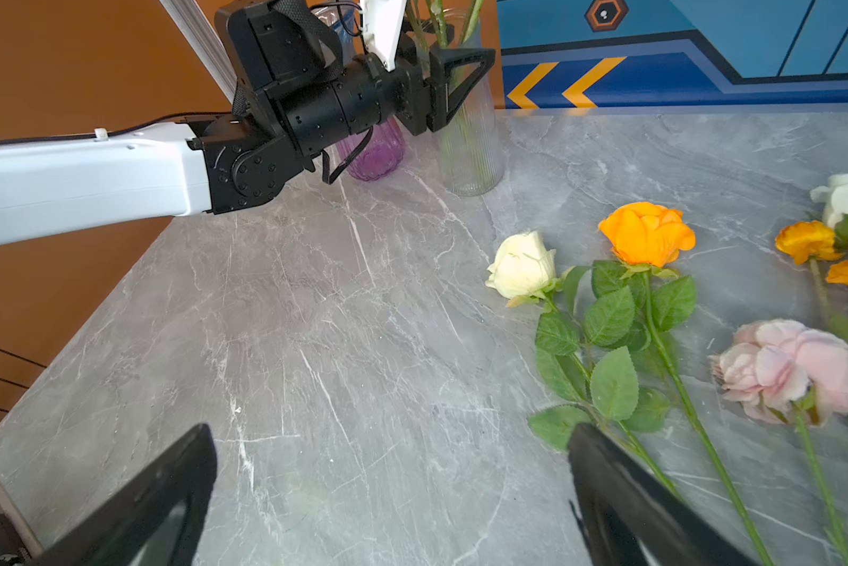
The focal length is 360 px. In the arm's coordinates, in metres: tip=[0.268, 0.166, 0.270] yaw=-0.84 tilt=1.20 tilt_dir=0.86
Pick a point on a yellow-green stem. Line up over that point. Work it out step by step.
Yellow-green stem: at (660, 345)
Going straight down, the gripper lands at: (495, 523)
Gap right in the image ≈ 0.160 m
Gap up in the image ≈ 0.108 m
Image right, in the arm's axes = (cos(yaw), sin(yaw)) = (cos(-0.84), sin(-0.84)) = (0.667, -0.745)
Image up, in the arm's axes = (-sin(yaw), cos(yaw)) = (0.745, 0.667)
Move = gap right × image right + gap up × image up = 0.160 × (0.667, -0.745) + 0.108 × (0.745, 0.667) = (0.187, -0.047) m
New position = tip + move = (0.268, 0.166) + (0.187, -0.047) = (0.455, 0.119) m
Distance to move = √(0.187² + (-0.047)²) = 0.193 m
Lined up to begin with (within 0.02 m)? 0.193 ≥ 0.02, so no
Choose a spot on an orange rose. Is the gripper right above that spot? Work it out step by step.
Orange rose: at (645, 230)
Going straight down, the gripper lands at: (495, 523)
Gap right in the image ≈ 0.182 m
Gap up in the image ≈ 0.197 m
Image right, in the arm's axes = (cos(yaw), sin(yaw)) = (cos(-0.84), sin(-0.84)) = (0.667, -0.745)
Image up, in the arm's axes = (-sin(yaw), cos(yaw)) = (0.745, 0.667)
Move = gap right × image right + gap up × image up = 0.182 × (0.667, -0.745) + 0.197 × (0.745, 0.667) = (0.268, -0.004) m
New position = tip + move = (0.268, 0.166) + (0.268, -0.004) = (0.536, 0.162) m
Distance to move = √(0.268² + (-0.004)²) = 0.268 m
Lined up (within 0.02 m)? 0.268 ≥ 0.02, so no
